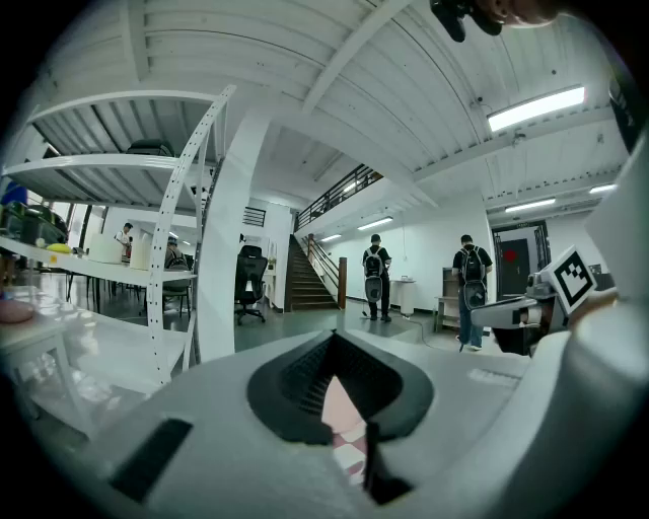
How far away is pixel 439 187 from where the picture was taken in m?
2.52

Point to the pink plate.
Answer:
(343,405)

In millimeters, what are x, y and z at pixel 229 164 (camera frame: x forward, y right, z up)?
(848, -687, 625)

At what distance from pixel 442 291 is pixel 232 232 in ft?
11.86

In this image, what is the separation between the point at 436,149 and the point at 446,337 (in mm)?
3075

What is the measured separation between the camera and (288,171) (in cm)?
658.5

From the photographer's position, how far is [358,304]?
4150 mm

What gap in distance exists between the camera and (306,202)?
7.88 m

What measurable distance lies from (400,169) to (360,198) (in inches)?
55.03

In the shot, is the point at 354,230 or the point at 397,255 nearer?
the point at 397,255

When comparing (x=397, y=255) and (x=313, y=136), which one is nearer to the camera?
(x=313, y=136)

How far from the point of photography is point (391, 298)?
3.78m

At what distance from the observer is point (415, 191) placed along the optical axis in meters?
2.47

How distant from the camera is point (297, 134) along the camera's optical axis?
4.36 metres

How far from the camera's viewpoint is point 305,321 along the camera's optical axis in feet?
7.92

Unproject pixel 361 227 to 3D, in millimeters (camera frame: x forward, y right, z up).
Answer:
(4351, 924, 816)

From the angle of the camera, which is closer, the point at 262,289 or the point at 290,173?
the point at 262,289

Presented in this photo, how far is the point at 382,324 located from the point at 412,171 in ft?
8.80
